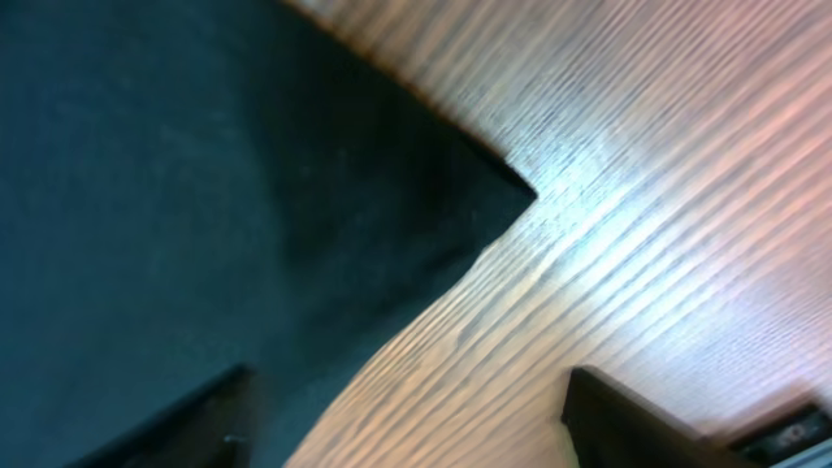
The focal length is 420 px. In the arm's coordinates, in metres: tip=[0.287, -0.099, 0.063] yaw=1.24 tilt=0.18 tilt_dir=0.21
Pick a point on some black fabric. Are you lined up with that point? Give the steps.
Black fabric: at (250, 207)
Where the gripper would land: (395, 222)
Error right in the image ≈ -0.050 m
Error up in the image ≈ 0.008 m
Image right, in the arm's axes = (cos(yaw), sin(yaw)) = (cos(1.24), sin(1.24)) = (0.325, 0.946)
Image up, in the arm's axes = (-sin(yaw), cos(yaw)) = (-0.946, 0.325)
Move = error right × image right + error up × image up = -0.050 × (0.325, 0.946) + 0.008 × (-0.946, 0.325) = (-0.024, -0.045) m
Target = tip + move = (0.287, -0.099) + (-0.024, -0.045) = (0.263, -0.144) m
Length of the move = √((-0.024)² + (-0.045)²) = 0.051 m
Lined up (within 0.02 m)? 0.051 ≥ 0.02, so no
